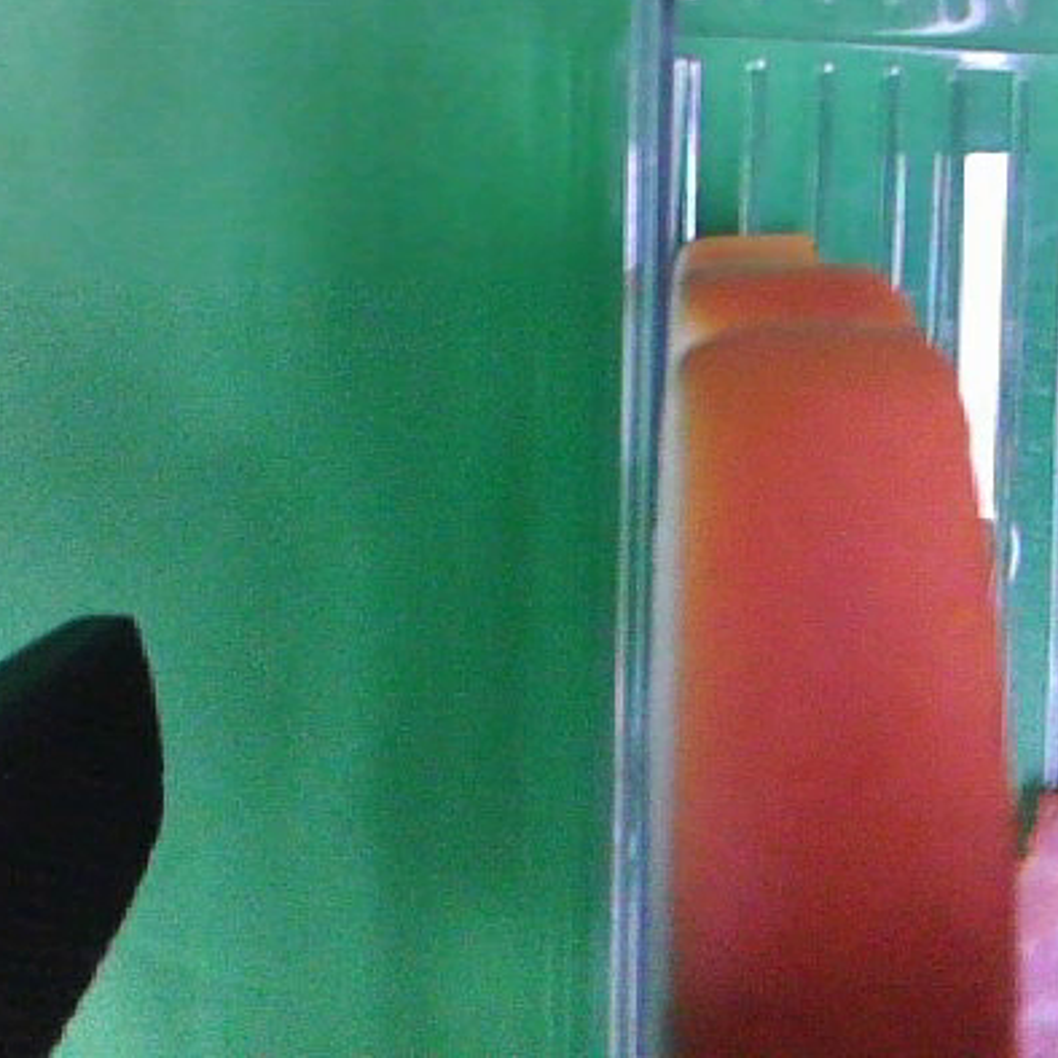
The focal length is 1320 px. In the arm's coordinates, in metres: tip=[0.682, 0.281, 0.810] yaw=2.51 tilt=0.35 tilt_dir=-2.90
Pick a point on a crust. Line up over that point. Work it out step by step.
Crust: pixel (833, 656)
Spot straight below the gripper: (689, 703)
Gap right in the picture ≈ -0.002 m
Gap up in the picture ≈ 0.017 m
Picture right, in the arm's axes = (cos(yaw), sin(yaw)) = (cos(2.51), sin(2.51)) = (-0.807, 0.590)
Picture up, in the arm's axes = (-sin(yaw), cos(yaw)) = (-0.590, -0.807)
Move = gap right × picture right + gap up × picture up = -0.002 × (-0.807, 0.590) + 0.017 × (-0.590, -0.807) = (-0.008, -0.015) m
Goal = tip + move = (0.682, 0.281) + (-0.008, -0.015) = (0.674, 0.266) m
Distance to move = √((-0.008)² + (-0.015)²) = 0.017 m
Lined up to begin with (within 0.02 m)? 0.017 < 0.02, so yes
